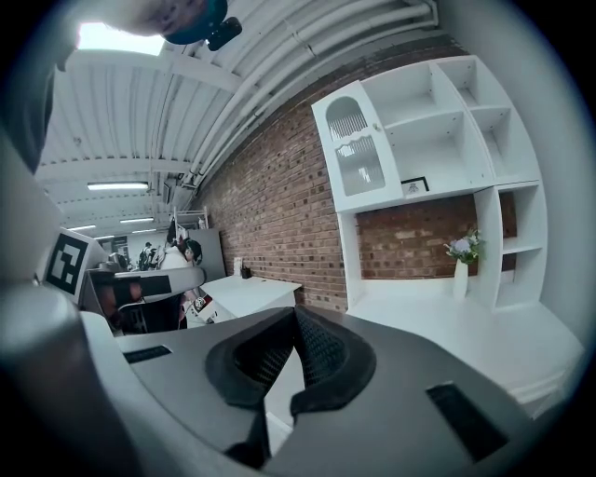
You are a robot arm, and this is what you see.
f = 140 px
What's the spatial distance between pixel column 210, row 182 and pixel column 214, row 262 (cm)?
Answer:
Going straight from pixel column 210, row 182 to pixel column 214, row 262 covers 154.3 cm.
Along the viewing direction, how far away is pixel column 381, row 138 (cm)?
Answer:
The camera sees pixel column 381, row 138 at a depth of 46.4 cm.
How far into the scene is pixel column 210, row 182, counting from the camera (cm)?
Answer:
Pixel column 210, row 182 has a depth from the camera of 238.7 cm.
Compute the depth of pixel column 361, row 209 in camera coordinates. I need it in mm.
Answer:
Pixel column 361, row 209 has a depth from the camera of 653 mm.
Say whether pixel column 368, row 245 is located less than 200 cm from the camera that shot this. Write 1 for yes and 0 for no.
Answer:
1
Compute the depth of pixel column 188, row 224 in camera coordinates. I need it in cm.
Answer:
The z-distance from the camera to pixel column 188, row 224 is 259.7 cm.
